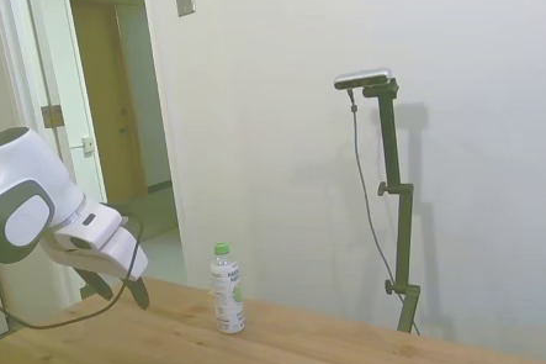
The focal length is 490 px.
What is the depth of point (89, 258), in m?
0.744
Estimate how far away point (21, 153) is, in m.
0.614
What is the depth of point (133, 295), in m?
0.787
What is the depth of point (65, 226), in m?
0.680
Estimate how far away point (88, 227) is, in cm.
67.7
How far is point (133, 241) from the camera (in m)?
0.705
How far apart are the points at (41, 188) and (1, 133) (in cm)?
9.3
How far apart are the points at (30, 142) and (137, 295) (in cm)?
29.4
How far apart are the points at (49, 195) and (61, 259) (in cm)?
18.7
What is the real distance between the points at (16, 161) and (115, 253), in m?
0.178
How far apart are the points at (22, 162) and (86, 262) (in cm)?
20.4
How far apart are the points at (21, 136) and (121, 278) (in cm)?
26.2
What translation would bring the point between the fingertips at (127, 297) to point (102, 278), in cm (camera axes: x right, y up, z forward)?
-4.3, 3.3, 0.5
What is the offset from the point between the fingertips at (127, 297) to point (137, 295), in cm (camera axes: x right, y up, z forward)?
2.5, 1.3, -5.7
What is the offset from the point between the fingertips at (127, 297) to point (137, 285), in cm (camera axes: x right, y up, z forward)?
2.6, 2.9, -6.3
